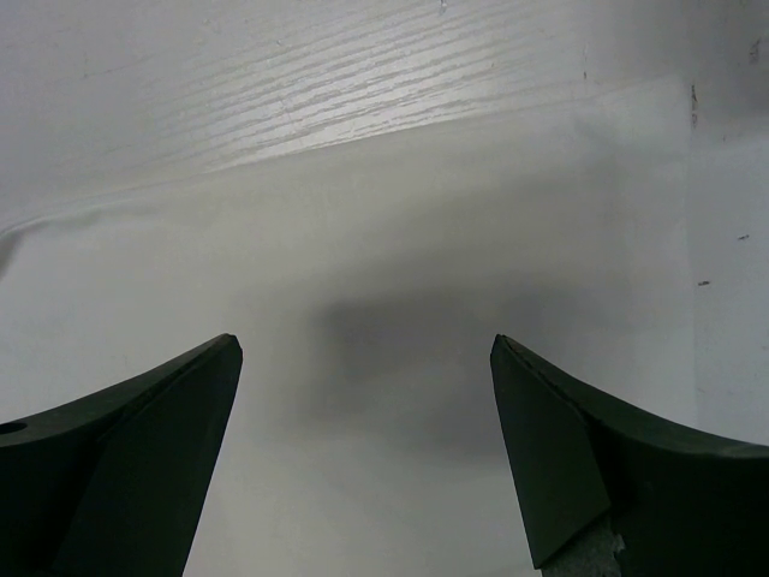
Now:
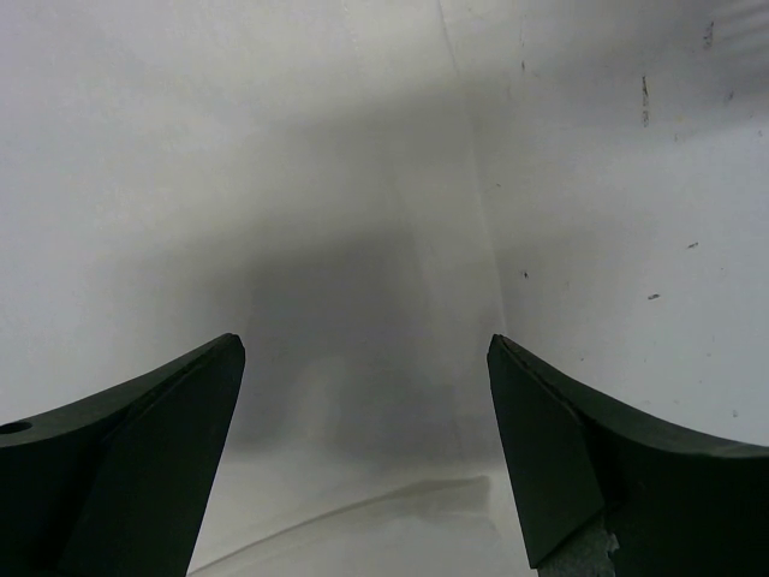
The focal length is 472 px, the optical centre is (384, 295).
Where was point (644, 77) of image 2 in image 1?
[693, 86]
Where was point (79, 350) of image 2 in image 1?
[223, 276]
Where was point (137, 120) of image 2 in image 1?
[291, 107]
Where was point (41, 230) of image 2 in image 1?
[214, 182]
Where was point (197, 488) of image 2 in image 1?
on the gripper
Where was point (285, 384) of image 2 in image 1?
[370, 324]
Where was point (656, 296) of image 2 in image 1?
[707, 283]
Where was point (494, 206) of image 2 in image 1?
[556, 188]
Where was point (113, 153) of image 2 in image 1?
[271, 129]
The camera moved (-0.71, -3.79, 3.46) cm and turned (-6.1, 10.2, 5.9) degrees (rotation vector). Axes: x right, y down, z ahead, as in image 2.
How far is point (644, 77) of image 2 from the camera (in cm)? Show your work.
In image 1: (693, 86)
Lens distortion: small
Corrected for the turn = (693, 86) rotated by (6.1, -10.2, -5.9) degrees = (574, 19)
Parallax in x = 574 − 644 = -70 px
Pixels from centre = 574 − 384 = 190 px
Depth = (focal length × move right − pixels from centre × move ahead) / parallax = (472 × (-0.71) − 190 × 3.46) / (-70) = (-335.12 − 657.4) / (-70) = -992.52 / (-70) = 14.2 cm
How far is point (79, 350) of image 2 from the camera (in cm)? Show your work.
In image 1: (223, 276)
Lens distortion: small
Corrected for the turn = (223, 276) rotated by (6.1, -10.2, -5.9) degrees = (116, 244)
Parallax in y = 244 − 350 = -106 px
Pixels from centre = 244 − 295 = -51 px
Depth = (focal length × move down − pixels from centre × move ahead) / parallax = (472 × (-3.79) − (-51) × 3.46) / (-106) = (-1788.88 − (-176.46)) / (-106) = -1612.42 / (-106) = 15.2 cm
